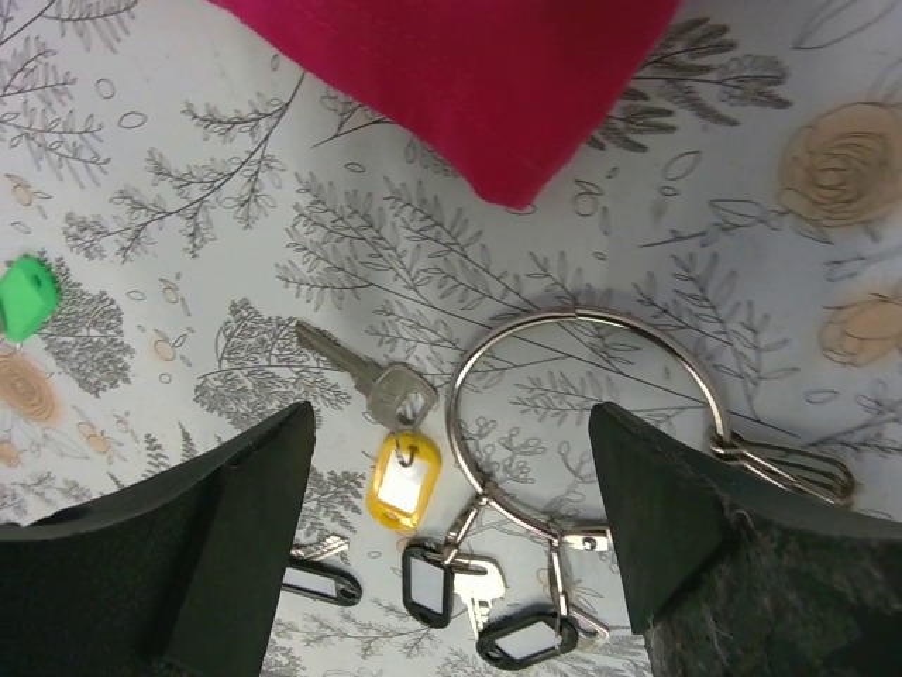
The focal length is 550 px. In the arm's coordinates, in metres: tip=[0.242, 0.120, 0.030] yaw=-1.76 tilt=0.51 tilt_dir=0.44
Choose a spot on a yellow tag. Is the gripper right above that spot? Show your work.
Yellow tag: pixel (409, 464)
Spot straight below the gripper: (478, 371)
Gap right in the image: about -0.024 m
Gap up in the image: about -0.040 m
Image right, in the arm's axes = (cos(yaw), sin(yaw)) = (cos(-1.76), sin(-1.76)) = (-0.188, -0.982)
Image up, in the arm's axes = (-sin(yaw), cos(yaw)) = (0.982, -0.188)
Move = gap right * image right + gap up * image up = -0.024 * (-0.188, -0.982) + (-0.040) * (0.982, -0.188) = (-0.035, 0.031) m
New position = tip + move = (0.242, 0.120) + (-0.035, 0.031) = (0.207, 0.151) m
Length of the move = sqrt((-0.035)^2 + 0.031^2) = 0.047 m
Lined up (within 0.02 m)? 0.047 >= 0.02, so no
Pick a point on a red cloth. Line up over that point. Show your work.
Red cloth: pixel (502, 83)
Spot straight below the gripper: (478, 371)
Gap right in the image: about 0.008 m
Gap up in the image: about 0.080 m
Image right, in the arm's axes = (cos(yaw), sin(yaw)) = (cos(-1.76), sin(-1.76)) = (-0.188, -0.982)
Image up, in the arm's axes = (-sin(yaw), cos(yaw)) = (0.982, -0.188)
Move = gap right * image right + gap up * image up = 0.008 * (-0.188, -0.982) + 0.080 * (0.982, -0.188) = (0.077, -0.023) m
New position = tip + move = (0.242, 0.120) + (0.077, -0.023) = (0.319, 0.097) m
Length of the move = sqrt(0.077^2 + (-0.023)^2) = 0.080 m
Lined up already (within 0.02 m)? 0.080 >= 0.02, so no
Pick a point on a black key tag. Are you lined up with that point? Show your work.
Black key tag: pixel (522, 641)
Spot straight below the gripper: (478, 371)
Gap right in the image: about 0.019 m
Gap up in the image: about -0.123 m
Image right, in the arm's axes = (cos(yaw), sin(yaw)) = (cos(-1.76), sin(-1.76)) = (-0.188, -0.982)
Image up, in the arm's axes = (-sin(yaw), cos(yaw)) = (0.982, -0.188)
Move = gap right * image right + gap up * image up = 0.019 * (-0.188, -0.982) + (-0.123) * (0.982, -0.188) = (-0.124, 0.004) m
New position = tip + move = (0.242, 0.120) + (-0.124, 0.004) = (0.118, 0.124) m
Length of the move = sqrt((-0.124)^2 + 0.004^2) = 0.124 m
Lined up (within 0.02 m)? 0.124 >= 0.02, so no
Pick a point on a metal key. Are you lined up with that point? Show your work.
Metal key: pixel (481, 586)
Spot straight below the gripper: (478, 371)
Gap right in the image: about 0.002 m
Gap up in the image: about -0.094 m
Image right, in the arm's axes = (cos(yaw), sin(yaw)) = (cos(-1.76), sin(-1.76)) = (-0.188, -0.982)
Image up, in the arm's axes = (-sin(yaw), cos(yaw)) = (0.982, -0.188)
Move = gap right * image right + gap up * image up = 0.002 * (-0.188, -0.982) + (-0.094) * (0.982, -0.188) = (-0.093, 0.016) m
New position = tip + move = (0.242, 0.120) + (-0.093, 0.016) = (0.149, 0.136) m
Length of the move = sqrt((-0.093)^2 + 0.016^2) = 0.094 m
Lined up (within 0.02 m)? 0.094 >= 0.02, so no
